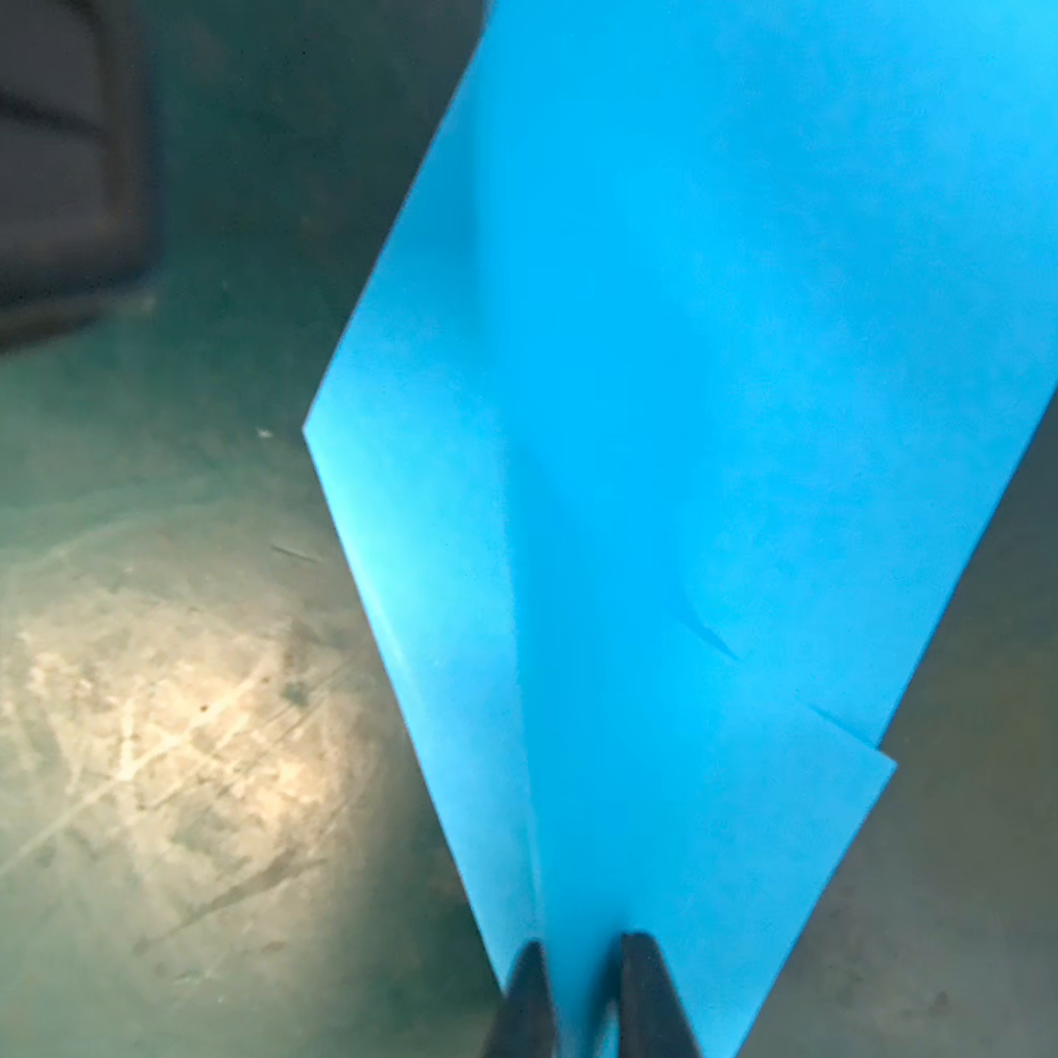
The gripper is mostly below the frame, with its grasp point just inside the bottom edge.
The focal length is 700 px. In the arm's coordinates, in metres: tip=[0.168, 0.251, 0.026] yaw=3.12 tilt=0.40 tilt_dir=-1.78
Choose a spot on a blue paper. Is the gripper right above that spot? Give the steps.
Blue paper: pixel (760, 237)
Spot straight below the gripper: (556, 964)
Error right in the image ≈ 0.031 m
Error up in the image ≈ 0.098 m
Image right, in the arm's axes = (cos(yaw), sin(yaw)) = (cos(3.12), sin(3.12)) = (-1.000, 0.022)
Image up, in the arm's axes = (-sin(yaw), cos(yaw)) = (-0.022, -1.000)
Move = error right × image right + error up × image up = 0.031 × (-1.000, 0.022) + 0.098 × (-0.022, -1.000) = (-0.033, -0.097) m
Target = tip + move = (0.168, 0.251) + (-0.033, -0.097) = (0.135, 0.154) m
Length of the move = √((-0.033)² + (-0.097)²) = 0.102 m
Lined up (within 0.02 m)? 0.102 ≥ 0.02, so no
